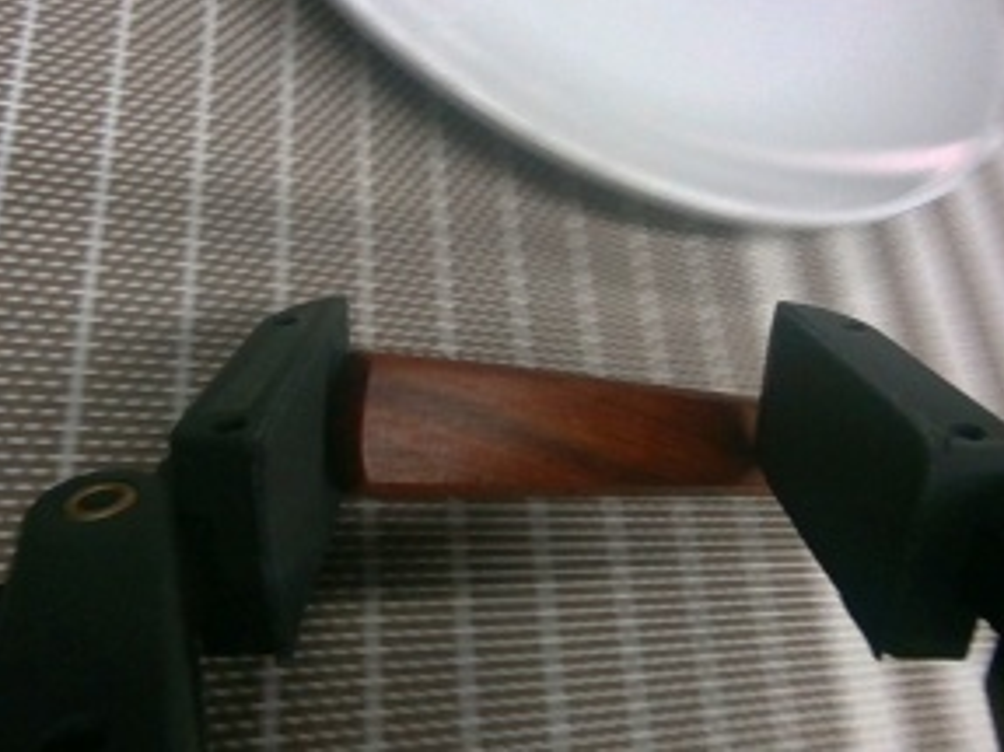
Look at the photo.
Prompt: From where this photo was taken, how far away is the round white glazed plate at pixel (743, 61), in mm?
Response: 169mm.

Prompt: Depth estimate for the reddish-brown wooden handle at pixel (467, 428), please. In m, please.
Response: 0.085m.

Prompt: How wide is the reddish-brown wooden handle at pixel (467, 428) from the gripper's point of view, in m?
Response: 0.014m.

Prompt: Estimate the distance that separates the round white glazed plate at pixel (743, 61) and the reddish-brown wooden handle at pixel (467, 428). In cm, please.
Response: 12.5cm.

